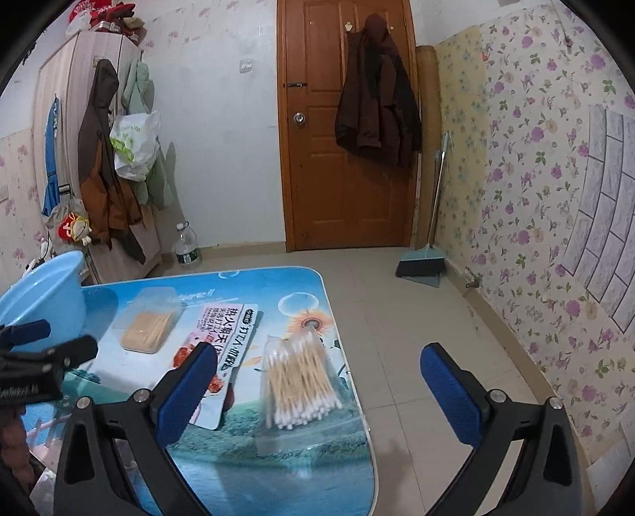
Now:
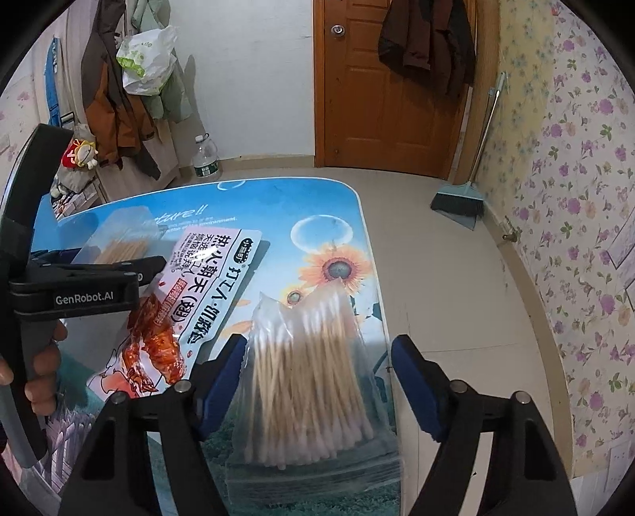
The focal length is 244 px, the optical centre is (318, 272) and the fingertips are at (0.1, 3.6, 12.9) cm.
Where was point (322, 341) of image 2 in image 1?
[305, 357]
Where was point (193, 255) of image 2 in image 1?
[213, 321]
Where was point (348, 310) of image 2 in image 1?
[319, 343]
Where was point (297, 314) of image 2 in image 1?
[288, 343]
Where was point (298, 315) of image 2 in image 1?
[290, 345]
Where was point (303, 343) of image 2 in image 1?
[294, 359]
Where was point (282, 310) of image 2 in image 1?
[280, 343]
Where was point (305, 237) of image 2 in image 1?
[287, 308]
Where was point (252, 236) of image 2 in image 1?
[252, 308]
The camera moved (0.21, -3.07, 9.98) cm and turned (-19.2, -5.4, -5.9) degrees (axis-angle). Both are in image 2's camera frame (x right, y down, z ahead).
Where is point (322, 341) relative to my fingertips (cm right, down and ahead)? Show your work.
Match in image 1: (305, 357)
Lens distortion: small
With the camera's turn undone = (305, 357) rotated by (19.2, 5.4, 5.9) degrees = (324, 272)
Disparity in y = 272 - 341 = -69 px
Pixels from centre = 272 - 272 = 0 px
Depth = (focal length * move down - pixels from centre * move ahead) / disparity = (244 * (-3.07) - 0 * 9.98) / (-69) = (-749.08 - 0) / (-69) = -749.08 / (-69) = 10.9 cm
Right of the camera = (x - centre x) * depth / focal length = (322 - 318) * 10.9 / 244 = 0.2 cm
Down from the camera = (y - centre y) * depth / focal length = (341 - 272) * 10.9 / 244 = 3.1 cm
From the fingertips = (right, down, depth) - fingertips = (0.2, 3.1, 10.9) - (0.1, 3.6, 12.9) = (0.1, -0.5, -2.0) cm
Would the fingertips close on that exact spot? yes
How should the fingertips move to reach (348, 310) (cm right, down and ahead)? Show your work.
Match in image 1: (319, 343)
Lens distortion: small
With the camera's turn undone = (319, 343) rotated by (19.2, 5.4, 5.9) degrees = (339, 260)
Disparity in y = 260 - 310 = -50 px
Pixels from centre = 260 - 272 = -12 px
Depth = (focal length * move down - pixels from centre * move ahead) / disparity = (244 * (-3.07) - (-12) * 9.98) / (-50) = (-749.08 - (-119.76)) / (-50) = -629.32 / (-50) = 12.6 cm
Right of the camera = (x - centre x) * depth / focal length = (348 - 318) * 12.6 / 244 = 1.5 cm
Down from the camera = (y - centre y) * depth / focal length = (310 - 272) * 12.6 / 244 = 2.0 cm
From the fingertips = (right, down, depth) - fingertips = (1.5, 2.0, 12.6) - (0.1, 3.6, 12.9) = (1.4, -1.6, -0.3) cm
Would the fingertips close on that exact spot? maybe
